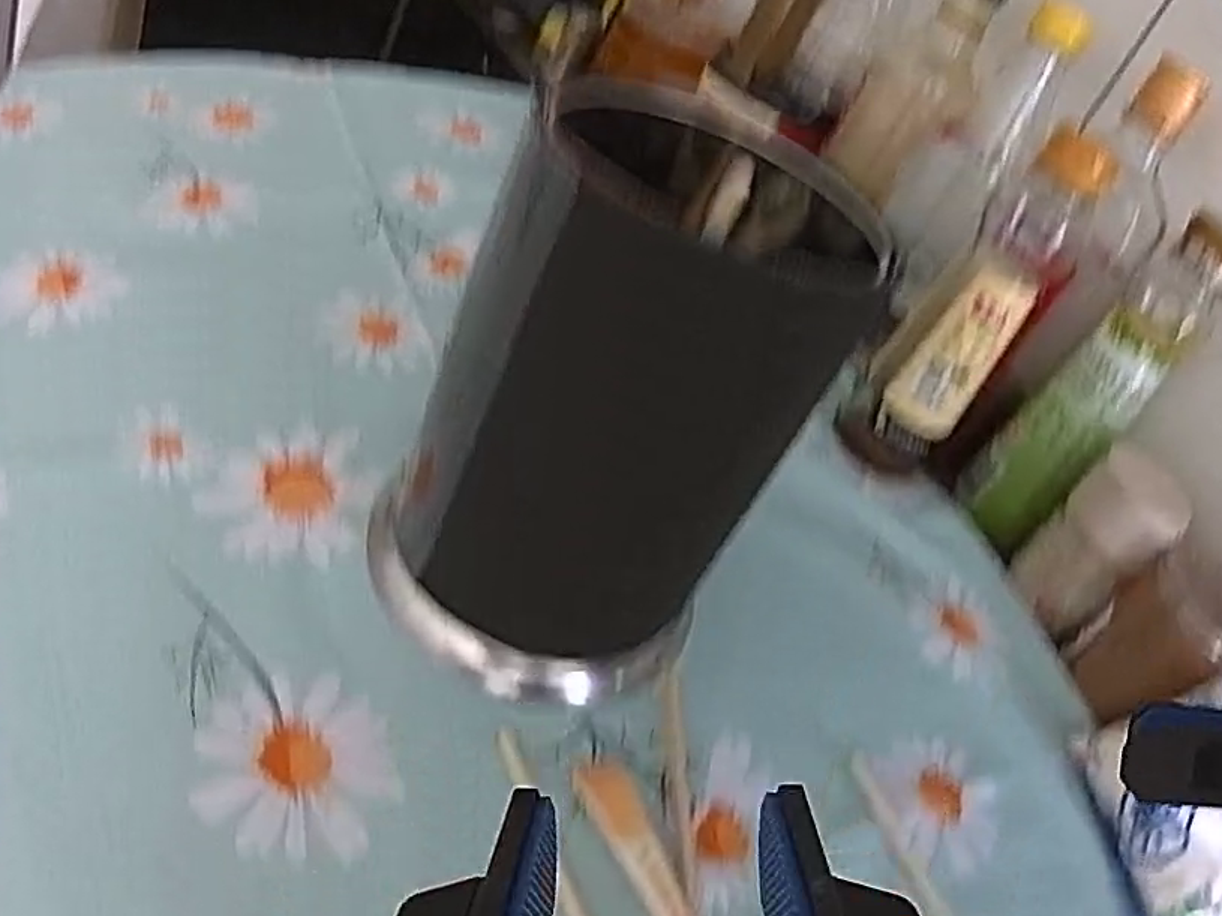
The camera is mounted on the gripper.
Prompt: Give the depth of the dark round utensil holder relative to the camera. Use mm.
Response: The dark round utensil holder has a depth from the camera of 215 mm.

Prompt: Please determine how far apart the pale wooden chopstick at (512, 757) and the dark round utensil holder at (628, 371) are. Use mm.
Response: The distance from the pale wooden chopstick at (512, 757) to the dark round utensil holder at (628, 371) is 129 mm.

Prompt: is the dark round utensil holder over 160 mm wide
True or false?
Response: false

